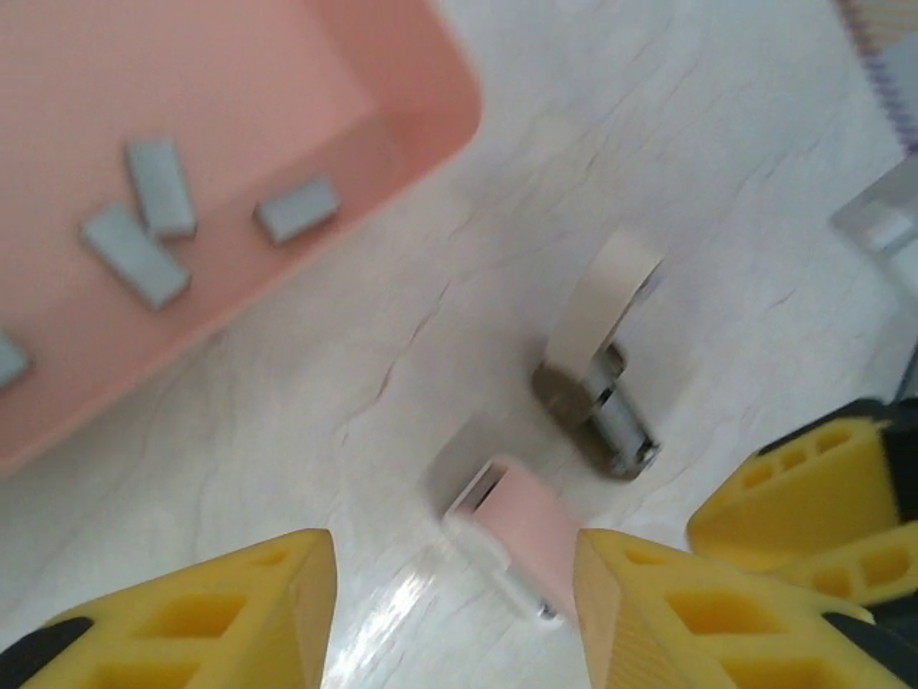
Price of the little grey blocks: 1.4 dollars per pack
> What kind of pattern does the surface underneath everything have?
Marble-like veins
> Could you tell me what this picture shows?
A slightly blurry view from above shows yellow gripper fingers over a pale surface with a few small items and a pink tray on it.
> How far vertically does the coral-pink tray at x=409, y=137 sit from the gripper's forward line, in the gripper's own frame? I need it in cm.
Up: 5.2 cm
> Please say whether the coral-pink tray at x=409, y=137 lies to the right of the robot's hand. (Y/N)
N
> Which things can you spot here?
I can see a pink tray holding small grey blocks, a small pink and white object, an open metal gadget with a pale flap, and some yellow gripper fingers.
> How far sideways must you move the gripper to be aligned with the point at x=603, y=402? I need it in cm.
Right: 5.6 cm
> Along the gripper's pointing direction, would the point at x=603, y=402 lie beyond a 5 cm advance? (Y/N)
Y
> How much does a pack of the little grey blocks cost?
A pack costs 1.4 dollars.
